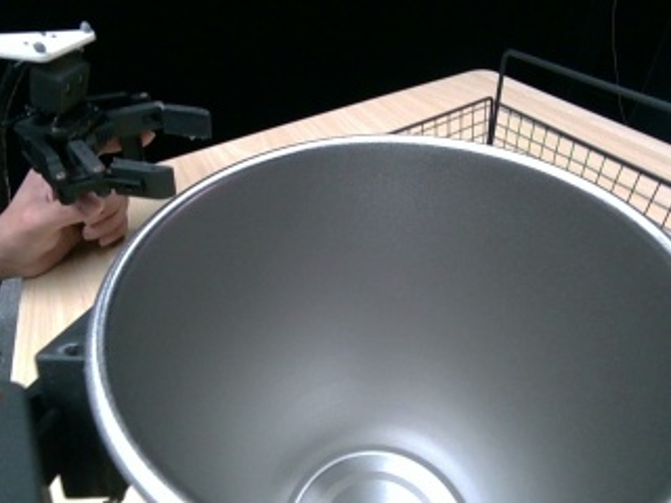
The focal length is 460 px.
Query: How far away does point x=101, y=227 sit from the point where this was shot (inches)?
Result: Around 14.8in.
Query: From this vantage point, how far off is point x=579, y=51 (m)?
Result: Roughly 1.381m from the viewpoint.
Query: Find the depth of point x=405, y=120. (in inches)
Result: Maybe 21.5in.
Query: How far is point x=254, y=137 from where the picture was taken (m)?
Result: It's 0.547m away.
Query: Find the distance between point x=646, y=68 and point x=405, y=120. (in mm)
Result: approx 1271mm
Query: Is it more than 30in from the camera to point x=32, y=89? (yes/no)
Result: No
